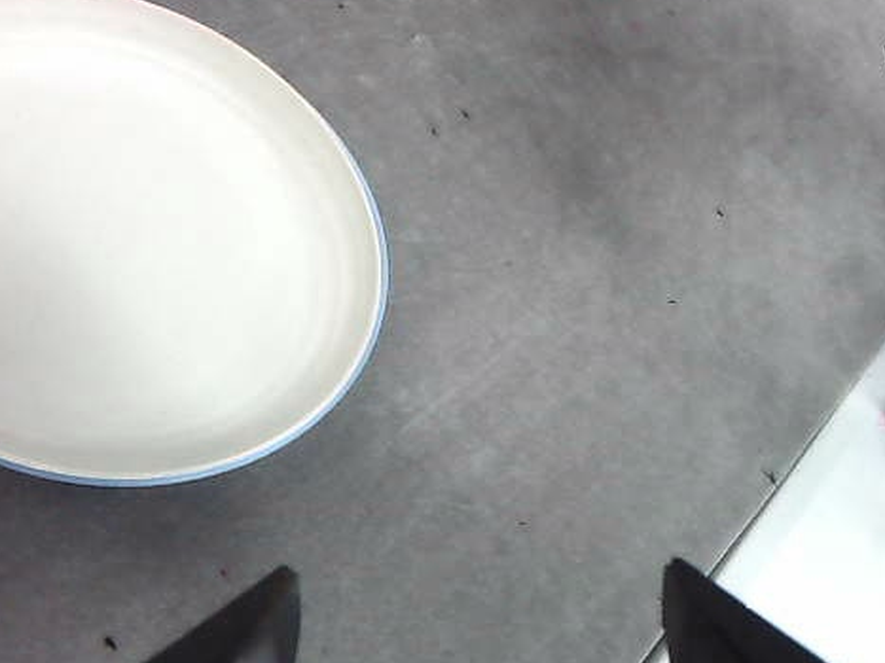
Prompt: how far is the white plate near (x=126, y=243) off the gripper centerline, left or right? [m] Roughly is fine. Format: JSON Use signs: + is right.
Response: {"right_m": -0.14}

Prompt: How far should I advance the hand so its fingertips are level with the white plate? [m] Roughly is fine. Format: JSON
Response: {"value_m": 0.22}

